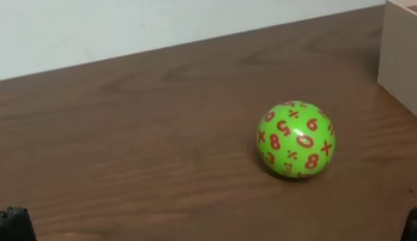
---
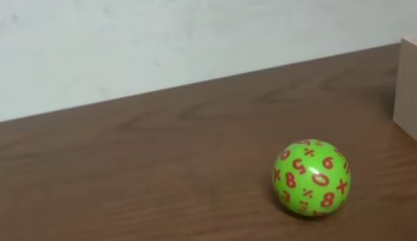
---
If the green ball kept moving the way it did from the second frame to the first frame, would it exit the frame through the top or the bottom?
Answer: the top
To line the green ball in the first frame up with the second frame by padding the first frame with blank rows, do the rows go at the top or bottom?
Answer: top
